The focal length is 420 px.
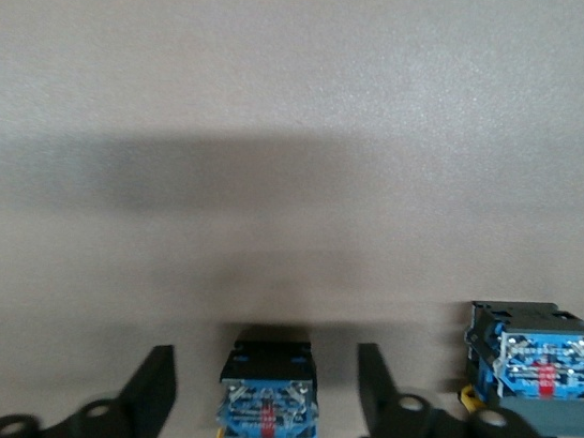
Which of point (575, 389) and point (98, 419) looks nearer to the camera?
point (98, 419)

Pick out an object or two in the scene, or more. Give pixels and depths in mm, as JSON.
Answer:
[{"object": "blue-grey button block", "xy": [270, 405], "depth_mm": 146}]

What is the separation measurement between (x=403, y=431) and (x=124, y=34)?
0.514ft

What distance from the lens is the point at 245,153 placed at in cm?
15.7

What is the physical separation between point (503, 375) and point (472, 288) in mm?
34

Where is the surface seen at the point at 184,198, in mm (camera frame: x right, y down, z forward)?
(-42, -8, 162)

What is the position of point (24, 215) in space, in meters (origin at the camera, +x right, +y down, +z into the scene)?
(-0.108, -0.001, 0.166)

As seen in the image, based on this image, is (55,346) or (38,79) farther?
(55,346)

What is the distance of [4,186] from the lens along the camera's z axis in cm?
16.4

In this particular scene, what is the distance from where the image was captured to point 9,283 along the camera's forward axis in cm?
17.2

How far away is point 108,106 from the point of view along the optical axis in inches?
6.14

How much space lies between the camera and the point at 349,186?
15.8 centimetres

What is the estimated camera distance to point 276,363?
15.6 cm

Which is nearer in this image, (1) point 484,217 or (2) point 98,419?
(2) point 98,419

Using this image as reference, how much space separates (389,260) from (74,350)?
0.14m

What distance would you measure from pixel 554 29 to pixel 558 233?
0.07 m

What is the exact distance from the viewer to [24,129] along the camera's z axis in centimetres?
15.9

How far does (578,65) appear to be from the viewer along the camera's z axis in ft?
0.48
